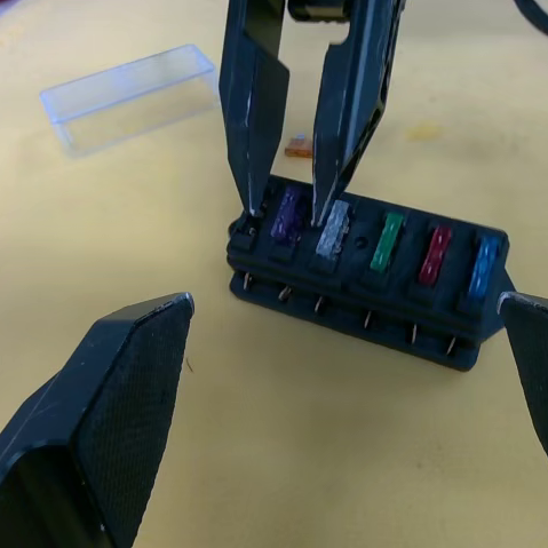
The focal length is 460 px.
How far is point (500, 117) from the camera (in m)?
0.25
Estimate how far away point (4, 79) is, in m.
0.31
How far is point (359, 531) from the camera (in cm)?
12.8
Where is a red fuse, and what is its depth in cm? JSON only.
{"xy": [443, 233], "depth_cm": 15.6}
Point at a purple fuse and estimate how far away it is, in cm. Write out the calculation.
Pixel: (290, 221)
Opposite edges: (278, 211), (305, 220)
Apparent span = √((305 − 278)² + (220 − 211)²) = 28 px
Physical span ≈ 1.0 cm
Distance = focal length × physical span / apparent span = 460 × 1.0 / 28 = 16.4 cm
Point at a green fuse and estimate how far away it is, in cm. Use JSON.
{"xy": [394, 221], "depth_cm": 16.0}
